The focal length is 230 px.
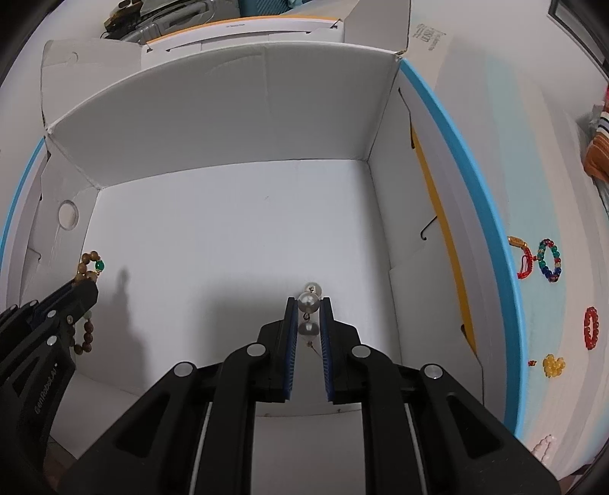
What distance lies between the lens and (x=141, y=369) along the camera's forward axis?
14.1cm

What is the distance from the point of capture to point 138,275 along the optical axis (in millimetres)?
170

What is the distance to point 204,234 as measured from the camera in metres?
0.186

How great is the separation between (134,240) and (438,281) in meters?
0.250

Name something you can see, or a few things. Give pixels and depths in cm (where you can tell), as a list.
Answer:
- red cord bracelet (524,263)
- open white cardboard box (228,126): 16.9 cm
- pearl earring (308,303): 12.2 cm
- red bead bracelet (591,328)
- multicoloured bead bracelet (550,261)

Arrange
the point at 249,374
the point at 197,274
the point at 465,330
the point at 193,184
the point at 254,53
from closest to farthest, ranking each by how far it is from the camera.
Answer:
the point at 249,374
the point at 465,330
the point at 254,53
the point at 197,274
the point at 193,184

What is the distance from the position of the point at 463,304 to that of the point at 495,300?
0.022 m

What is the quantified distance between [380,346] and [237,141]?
0.207 meters

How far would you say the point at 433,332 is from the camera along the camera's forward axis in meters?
0.116

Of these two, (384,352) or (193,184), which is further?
(193,184)

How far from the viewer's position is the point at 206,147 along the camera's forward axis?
0.187 m

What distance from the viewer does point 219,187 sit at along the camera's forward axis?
0.667ft

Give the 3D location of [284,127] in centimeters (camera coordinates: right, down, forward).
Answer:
(-2.2, -10.2, 17.8)

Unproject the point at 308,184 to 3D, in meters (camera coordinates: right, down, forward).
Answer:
(-0.002, -0.058, 0.207)

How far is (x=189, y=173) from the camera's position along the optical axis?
208 mm

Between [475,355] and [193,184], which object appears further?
[193,184]

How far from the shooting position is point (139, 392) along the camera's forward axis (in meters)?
0.133

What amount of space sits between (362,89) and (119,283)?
0.267 meters
